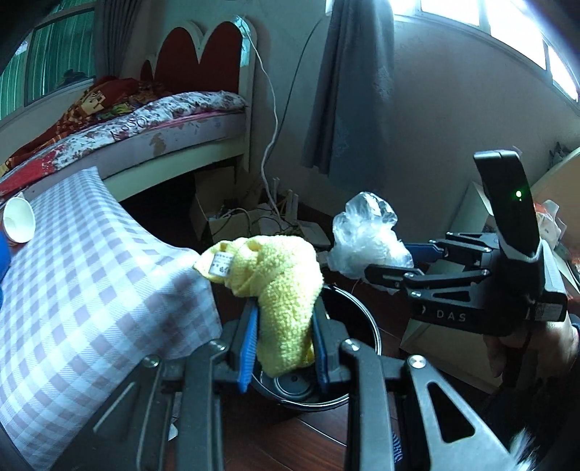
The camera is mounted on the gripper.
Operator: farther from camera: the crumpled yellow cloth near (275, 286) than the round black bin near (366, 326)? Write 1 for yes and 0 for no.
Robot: 0
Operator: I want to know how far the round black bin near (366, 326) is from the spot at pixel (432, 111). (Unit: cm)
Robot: ~66.9 centimeters.
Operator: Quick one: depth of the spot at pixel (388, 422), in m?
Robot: ~0.041 meters.
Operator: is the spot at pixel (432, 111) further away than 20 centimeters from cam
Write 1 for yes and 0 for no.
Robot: 1
